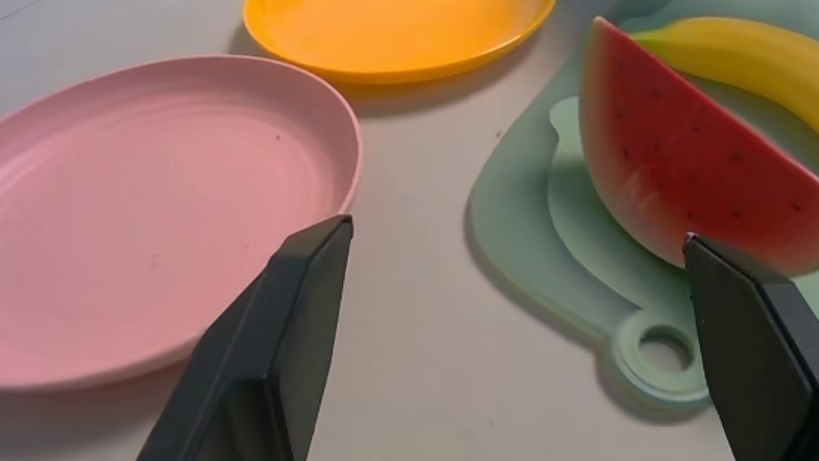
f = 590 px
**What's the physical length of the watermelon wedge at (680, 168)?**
11.3 cm.

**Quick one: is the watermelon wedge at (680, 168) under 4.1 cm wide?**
Nope.

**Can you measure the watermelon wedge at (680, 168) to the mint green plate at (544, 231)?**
6.5 cm.

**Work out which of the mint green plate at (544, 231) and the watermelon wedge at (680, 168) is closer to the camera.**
The watermelon wedge.

